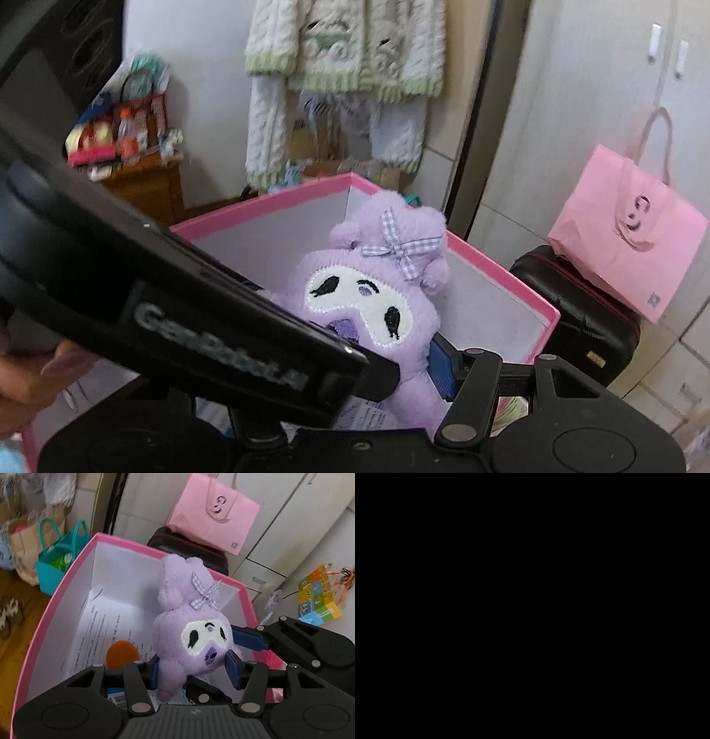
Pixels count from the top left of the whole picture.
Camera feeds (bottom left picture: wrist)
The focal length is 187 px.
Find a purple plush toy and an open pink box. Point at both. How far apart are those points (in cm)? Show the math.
Purple plush toy: pixel (192, 641), depth ~ 13.4 cm
Open pink box: pixel (66, 580), depth ~ 13.5 cm
Difference in the image plane ~ 12.0 cm
Depth difference = 13.5 - 13.4 = 0.1 cm
Distance = sqrt(difference in the image plane**2 + depth difference**2) = sqrt(12.0**2 + 0.1**2) = 12.0 cm
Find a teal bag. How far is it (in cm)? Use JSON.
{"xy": [59, 556], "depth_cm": 68.3}
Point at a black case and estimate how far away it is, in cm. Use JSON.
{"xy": [189, 548], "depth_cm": 73.0}
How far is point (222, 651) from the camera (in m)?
0.144
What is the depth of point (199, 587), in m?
0.147
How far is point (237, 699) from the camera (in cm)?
19.6
